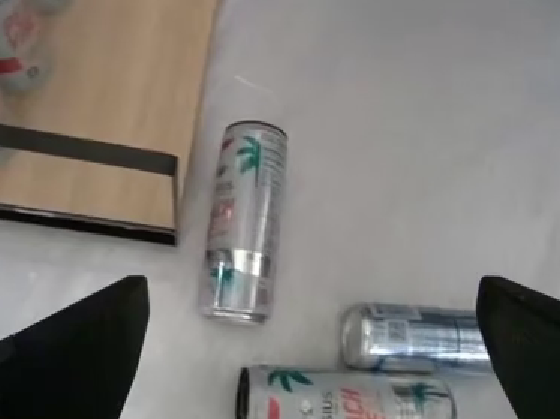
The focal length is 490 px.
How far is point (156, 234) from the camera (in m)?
0.39
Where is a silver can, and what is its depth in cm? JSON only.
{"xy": [399, 338], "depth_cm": 36.6}
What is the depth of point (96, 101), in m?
0.39
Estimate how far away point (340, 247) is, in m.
0.43
